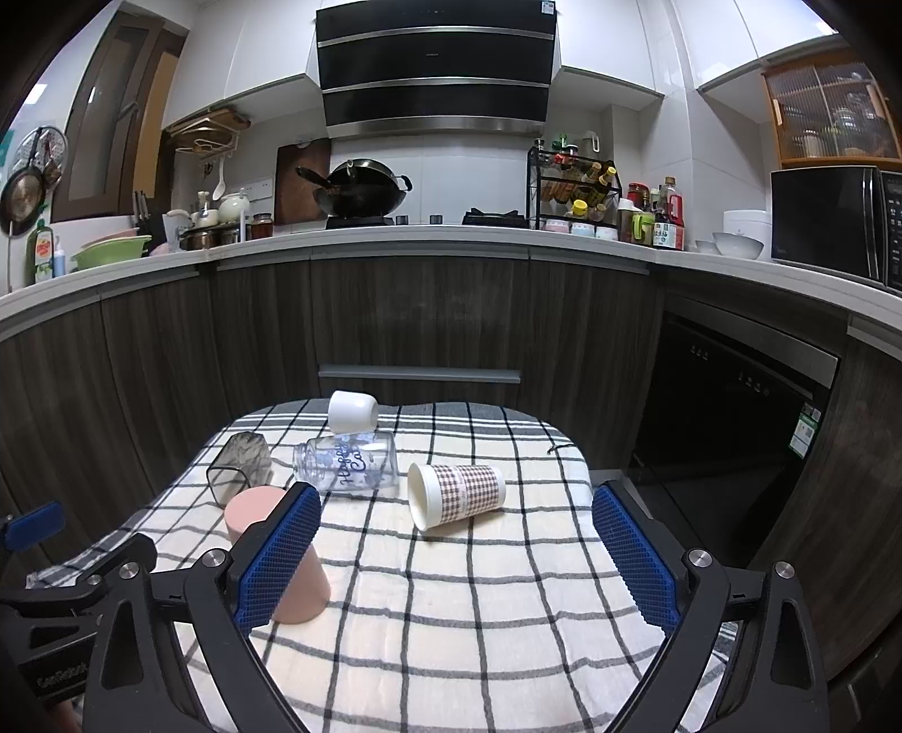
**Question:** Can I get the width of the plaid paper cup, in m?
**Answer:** 0.060 metres

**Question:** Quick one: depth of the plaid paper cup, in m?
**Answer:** 0.337 metres

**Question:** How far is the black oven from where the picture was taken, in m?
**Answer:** 0.549 metres

